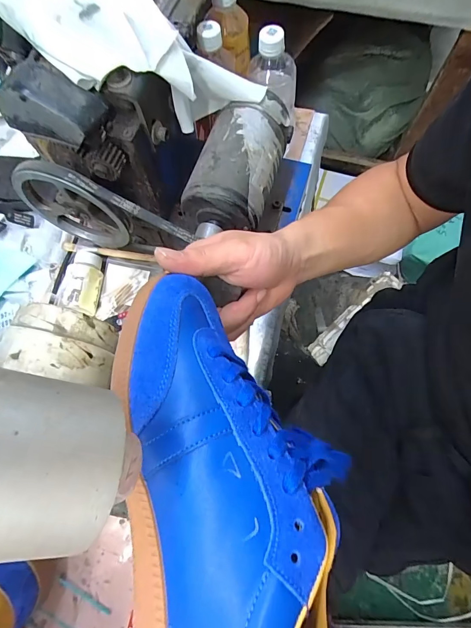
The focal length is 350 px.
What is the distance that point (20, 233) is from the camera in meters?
0.534

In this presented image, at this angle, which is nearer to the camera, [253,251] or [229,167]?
[253,251]

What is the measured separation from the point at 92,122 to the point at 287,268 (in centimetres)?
19.7

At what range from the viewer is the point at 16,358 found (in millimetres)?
269

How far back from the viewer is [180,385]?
0.173m

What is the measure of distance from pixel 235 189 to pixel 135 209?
0.100 meters

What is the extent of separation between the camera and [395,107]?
3.910ft

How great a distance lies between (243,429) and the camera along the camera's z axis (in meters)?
0.168

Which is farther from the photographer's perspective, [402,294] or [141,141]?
[402,294]

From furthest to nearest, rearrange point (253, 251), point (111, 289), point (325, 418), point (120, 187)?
1. point (111, 289)
2. point (325, 418)
3. point (120, 187)
4. point (253, 251)

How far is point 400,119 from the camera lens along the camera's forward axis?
1.210 metres

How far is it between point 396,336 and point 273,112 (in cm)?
29.6

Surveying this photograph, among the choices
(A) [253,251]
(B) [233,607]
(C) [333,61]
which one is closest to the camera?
(B) [233,607]

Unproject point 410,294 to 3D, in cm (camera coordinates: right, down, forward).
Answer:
(25.0, -2.8, 49.4)

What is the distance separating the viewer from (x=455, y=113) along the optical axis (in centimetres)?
28.3

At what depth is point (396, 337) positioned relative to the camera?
0.417m

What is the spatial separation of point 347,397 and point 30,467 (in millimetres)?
391

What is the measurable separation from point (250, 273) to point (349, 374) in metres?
0.253

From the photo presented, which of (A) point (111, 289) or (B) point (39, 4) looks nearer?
(B) point (39, 4)

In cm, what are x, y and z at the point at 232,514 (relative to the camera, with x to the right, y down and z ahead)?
(-0.1, 8.5, 14.7)

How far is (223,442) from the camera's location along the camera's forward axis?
16.2 cm

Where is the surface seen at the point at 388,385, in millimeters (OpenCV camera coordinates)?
(183, 85, 414)

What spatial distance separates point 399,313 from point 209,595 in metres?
0.384
